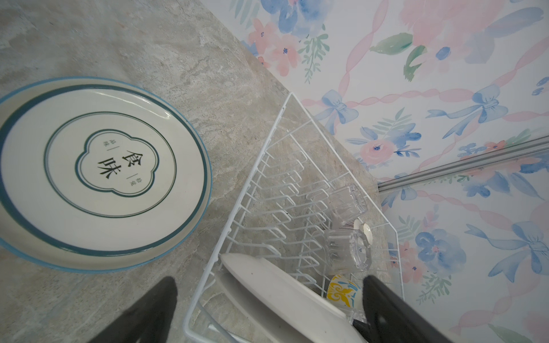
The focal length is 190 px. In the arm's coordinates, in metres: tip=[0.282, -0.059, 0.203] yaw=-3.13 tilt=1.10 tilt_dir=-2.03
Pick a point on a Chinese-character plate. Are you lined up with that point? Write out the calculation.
Chinese-character plate: pixel (105, 169)
Spot straight below the gripper: (156, 281)
Error right in the picture ≈ -0.079 m
Error up in the picture ≈ 0.106 m
Picture right, in the arm's axes = (cos(yaw), sin(yaw)) = (cos(-3.13), sin(-3.13)) = (-1.000, -0.012)
Picture up, in the arm's axes = (-sin(yaw), cos(yaw)) = (0.012, -1.000)
Move = error right × picture right + error up × picture up = -0.079 × (-1.000, -0.012) + 0.106 × (0.012, -1.000) = (0.080, -0.105) m
Goal = tip + move = (0.282, -0.059) + (0.080, -0.105) = (0.362, -0.164) m
Length of the move = √(0.080² + (-0.105)²) = 0.132 m
Lined up (within 0.02 m)? 0.132 ≥ 0.02, so no
